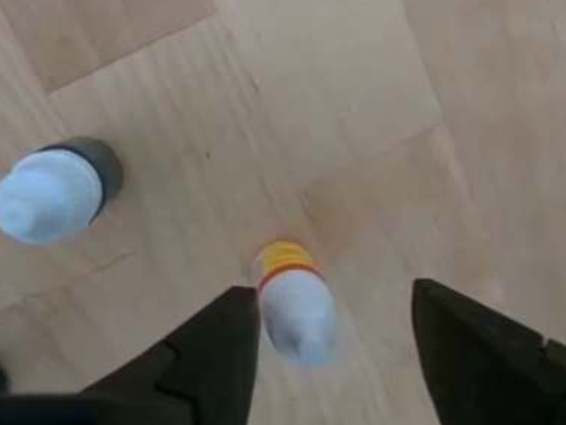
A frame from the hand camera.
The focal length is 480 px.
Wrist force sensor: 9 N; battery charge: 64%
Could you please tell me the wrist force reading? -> It is 9 N.
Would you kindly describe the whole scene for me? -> The camera looks down on a light wooden surface with visible plank seams. Small bottles with pale caps stand on it, one with a dark body at the left and one with a yellow and orange body near the lower middle. Dark gripper fingers reach in from the bottom edge, on either side of the yellow and orange bottle.
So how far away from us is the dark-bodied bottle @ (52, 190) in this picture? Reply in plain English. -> Its depth is about 89mm.
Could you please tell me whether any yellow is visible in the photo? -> Yes, there is some yellow on the small object near the gripper.
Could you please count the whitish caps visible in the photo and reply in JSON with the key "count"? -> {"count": 2}
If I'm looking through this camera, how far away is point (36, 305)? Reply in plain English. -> It's about 132mm away.
